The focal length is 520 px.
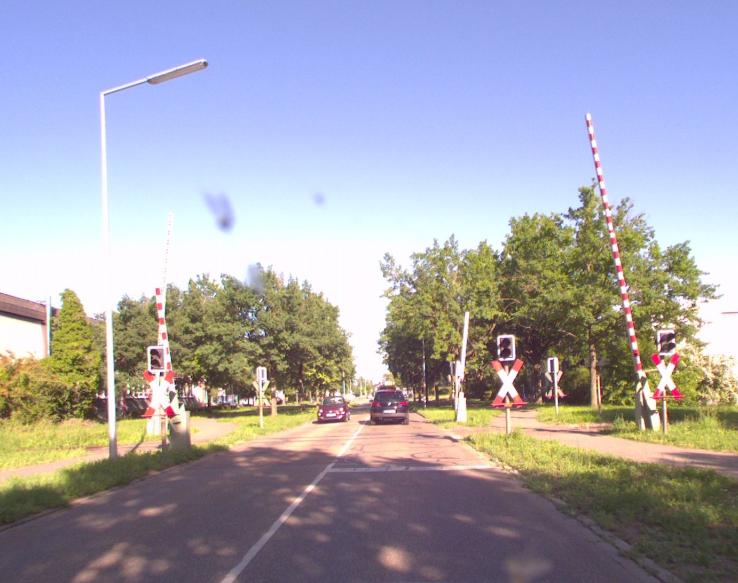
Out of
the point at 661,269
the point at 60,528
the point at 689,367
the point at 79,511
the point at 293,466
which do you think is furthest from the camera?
the point at 689,367

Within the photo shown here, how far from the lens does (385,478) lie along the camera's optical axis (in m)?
8.62

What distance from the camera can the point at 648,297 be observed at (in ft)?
82.2

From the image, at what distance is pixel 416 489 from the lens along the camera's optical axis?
7449 millimetres

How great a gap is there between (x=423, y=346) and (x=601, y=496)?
3590cm

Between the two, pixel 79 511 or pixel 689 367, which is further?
pixel 689 367

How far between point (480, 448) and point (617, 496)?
6910 mm

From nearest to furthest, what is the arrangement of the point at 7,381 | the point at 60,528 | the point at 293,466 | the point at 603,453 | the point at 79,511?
the point at 60,528 < the point at 79,511 < the point at 603,453 < the point at 293,466 < the point at 7,381

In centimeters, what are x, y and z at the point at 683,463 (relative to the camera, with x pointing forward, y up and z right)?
(863, -299, 566)

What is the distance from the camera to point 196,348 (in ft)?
120

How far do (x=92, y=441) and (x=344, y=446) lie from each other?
11.6 meters

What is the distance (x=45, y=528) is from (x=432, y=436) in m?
12.2

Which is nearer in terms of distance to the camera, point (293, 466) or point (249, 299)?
point (293, 466)

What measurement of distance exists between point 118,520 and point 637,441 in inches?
462

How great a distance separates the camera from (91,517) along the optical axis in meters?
6.76

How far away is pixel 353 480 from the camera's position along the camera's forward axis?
27.6ft

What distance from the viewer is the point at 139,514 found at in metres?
6.64

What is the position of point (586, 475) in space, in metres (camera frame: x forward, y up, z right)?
(7.12, -2.64, 3.21)

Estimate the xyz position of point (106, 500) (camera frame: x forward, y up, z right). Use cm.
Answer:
(787, -321, -410)

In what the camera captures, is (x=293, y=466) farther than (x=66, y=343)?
No

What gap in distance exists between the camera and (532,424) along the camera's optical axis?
20245mm

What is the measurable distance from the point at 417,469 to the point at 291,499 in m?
3.28

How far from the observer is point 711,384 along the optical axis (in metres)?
32.3
